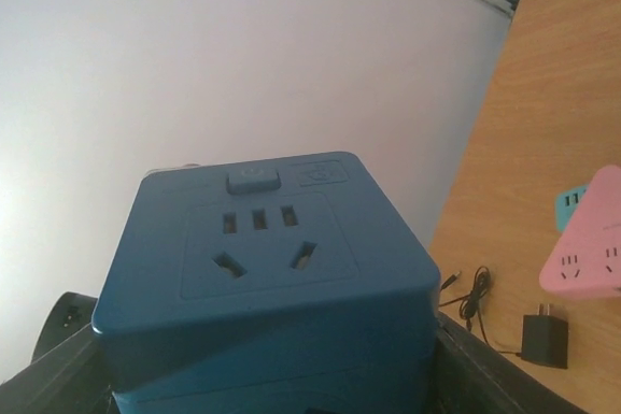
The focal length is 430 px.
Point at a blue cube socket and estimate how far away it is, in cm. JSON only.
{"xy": [265, 310], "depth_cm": 6.6}
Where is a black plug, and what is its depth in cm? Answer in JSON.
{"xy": [545, 330], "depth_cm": 43.2}
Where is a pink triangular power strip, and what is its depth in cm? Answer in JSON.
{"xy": [583, 267], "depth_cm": 38.3}
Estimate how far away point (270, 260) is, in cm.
7.6
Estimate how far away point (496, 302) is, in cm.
53.5
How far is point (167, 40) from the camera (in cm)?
65.6
